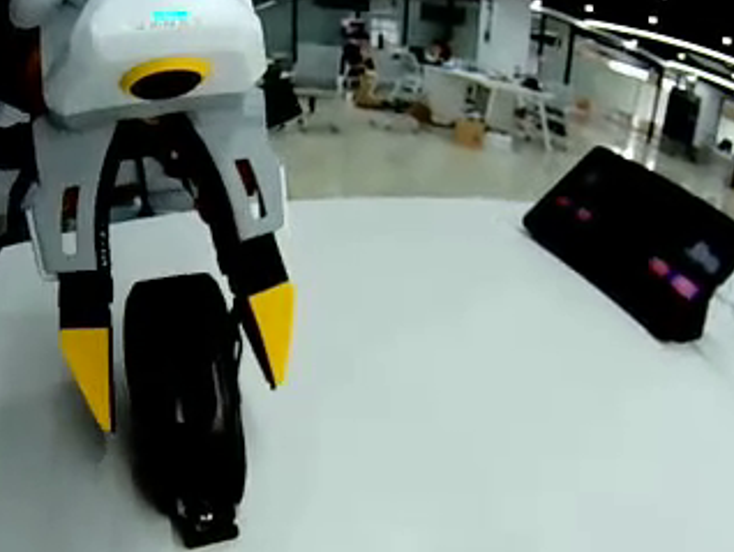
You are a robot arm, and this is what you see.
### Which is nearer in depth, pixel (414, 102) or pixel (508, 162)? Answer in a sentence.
Pixel (508, 162) is nearer the lens.

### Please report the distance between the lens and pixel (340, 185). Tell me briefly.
Around 263.8 cm.

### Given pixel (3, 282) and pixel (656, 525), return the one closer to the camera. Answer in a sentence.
Pixel (656, 525) is the nearer one.

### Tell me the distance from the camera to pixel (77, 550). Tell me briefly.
Estimated at 15.9 cm.

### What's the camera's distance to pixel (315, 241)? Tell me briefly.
45.0 cm.

